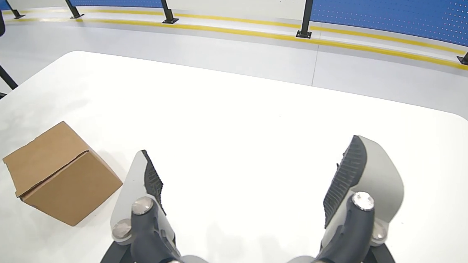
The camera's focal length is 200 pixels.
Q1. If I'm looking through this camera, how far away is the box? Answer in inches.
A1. 8.4 inches

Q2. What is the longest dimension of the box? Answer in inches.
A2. 4.4 inches

